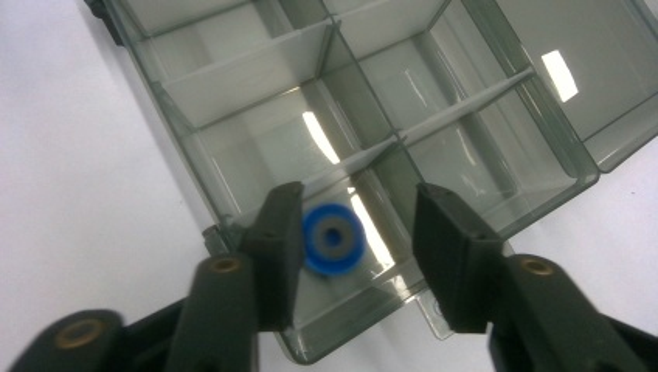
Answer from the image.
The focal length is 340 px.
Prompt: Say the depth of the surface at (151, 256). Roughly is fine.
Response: 13 centimeters.

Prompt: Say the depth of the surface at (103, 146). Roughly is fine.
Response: 14 centimeters.

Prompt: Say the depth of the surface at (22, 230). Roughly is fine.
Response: 13 centimeters.

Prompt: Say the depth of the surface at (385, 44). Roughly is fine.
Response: 16 centimeters.

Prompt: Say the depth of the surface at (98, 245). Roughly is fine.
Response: 13 centimeters.

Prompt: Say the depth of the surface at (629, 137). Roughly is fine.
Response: 17 centimeters.

